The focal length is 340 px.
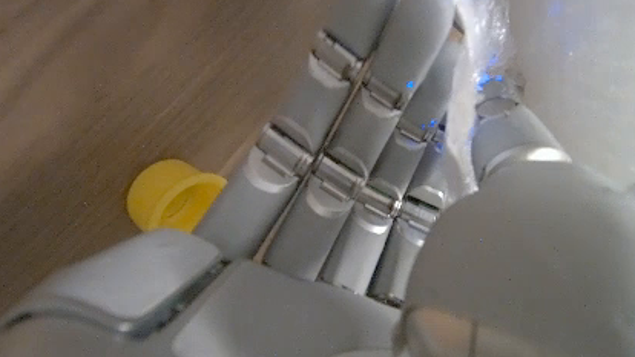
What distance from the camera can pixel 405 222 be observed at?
0.111 meters

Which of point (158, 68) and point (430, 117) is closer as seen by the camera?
point (430, 117)

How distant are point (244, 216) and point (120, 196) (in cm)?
15.0

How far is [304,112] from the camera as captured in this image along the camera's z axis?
98 millimetres

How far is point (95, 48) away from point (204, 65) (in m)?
0.056

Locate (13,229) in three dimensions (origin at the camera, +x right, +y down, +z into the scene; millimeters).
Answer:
(-141, 23, 178)

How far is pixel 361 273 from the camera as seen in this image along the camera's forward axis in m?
0.107

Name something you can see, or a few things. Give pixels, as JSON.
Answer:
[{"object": "sheet", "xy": [628, 57]}, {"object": "small yellow cap", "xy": [175, 195]}]

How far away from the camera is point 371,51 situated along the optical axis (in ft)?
0.325

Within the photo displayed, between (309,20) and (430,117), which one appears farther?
(309,20)

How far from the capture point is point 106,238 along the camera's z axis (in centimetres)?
21.4

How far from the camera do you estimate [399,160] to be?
0.108 meters

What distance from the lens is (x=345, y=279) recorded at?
0.106 metres

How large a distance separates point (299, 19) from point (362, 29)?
0.178 metres

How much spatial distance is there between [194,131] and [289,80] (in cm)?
8.3

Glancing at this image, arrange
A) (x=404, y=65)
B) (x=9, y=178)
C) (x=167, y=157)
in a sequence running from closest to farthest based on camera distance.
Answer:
(x=404, y=65) < (x=9, y=178) < (x=167, y=157)

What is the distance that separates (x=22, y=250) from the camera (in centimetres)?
18.4

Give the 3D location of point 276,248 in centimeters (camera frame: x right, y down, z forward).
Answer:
(-1.1, 1.9, 10.1)
